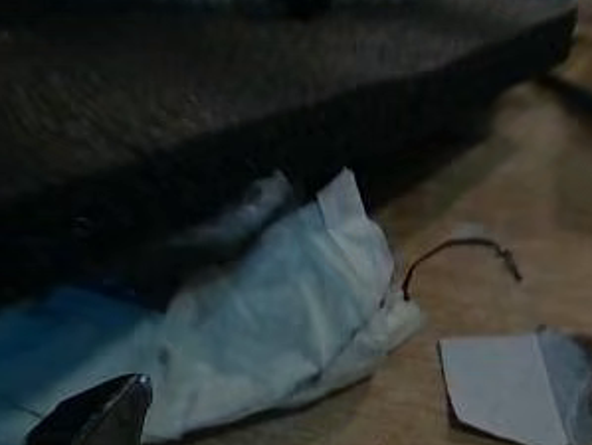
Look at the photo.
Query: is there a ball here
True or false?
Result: False
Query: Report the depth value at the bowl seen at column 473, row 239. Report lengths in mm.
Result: I can't spot any bowl.
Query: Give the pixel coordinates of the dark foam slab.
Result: column 86, row 74
